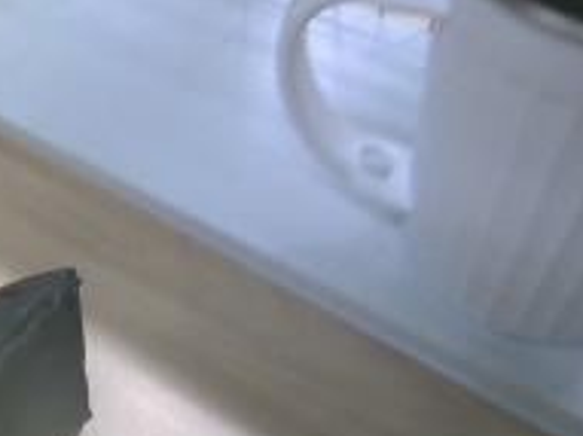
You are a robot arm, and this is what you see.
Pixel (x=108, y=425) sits 0.19 m from the camera.
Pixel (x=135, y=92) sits 0.28 m from the camera.
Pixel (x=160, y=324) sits 0.22 m from the camera.
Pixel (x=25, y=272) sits 0.23 m from the camera.
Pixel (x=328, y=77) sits 0.29 m from the camera.
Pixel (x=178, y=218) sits 0.24 m from the camera.
